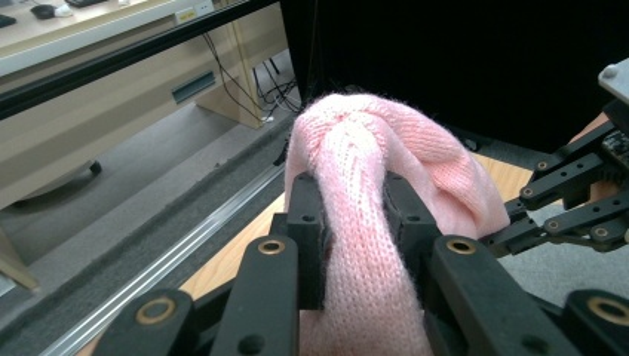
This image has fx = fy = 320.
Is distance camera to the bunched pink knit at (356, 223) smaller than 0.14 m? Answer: Yes
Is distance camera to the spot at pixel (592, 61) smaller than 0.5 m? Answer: No
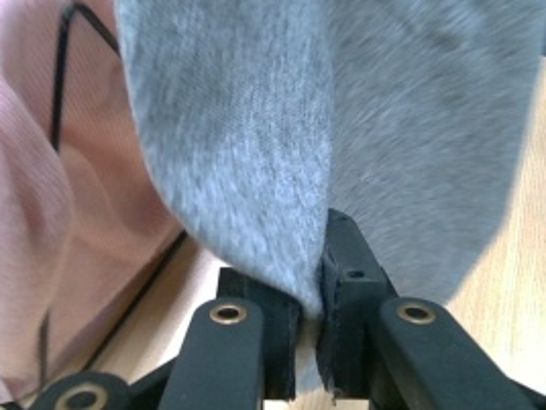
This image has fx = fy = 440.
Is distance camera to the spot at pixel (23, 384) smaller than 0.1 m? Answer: No
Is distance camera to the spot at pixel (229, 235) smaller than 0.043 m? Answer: No
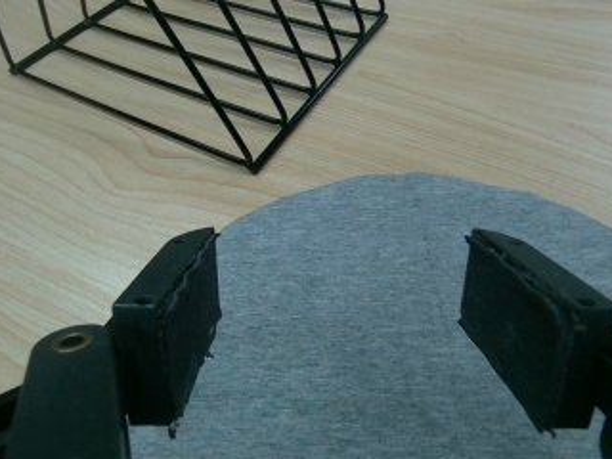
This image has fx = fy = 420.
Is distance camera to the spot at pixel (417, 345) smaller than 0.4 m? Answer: Yes
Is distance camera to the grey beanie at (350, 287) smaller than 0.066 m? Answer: No
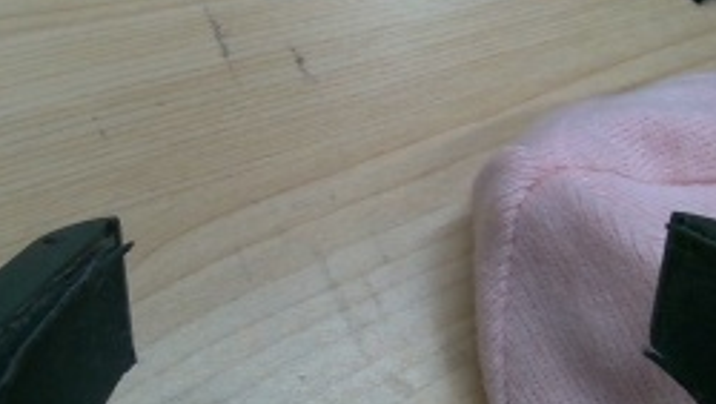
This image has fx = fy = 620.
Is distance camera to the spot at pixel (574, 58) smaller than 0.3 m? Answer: Yes
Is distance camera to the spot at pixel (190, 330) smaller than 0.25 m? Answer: Yes
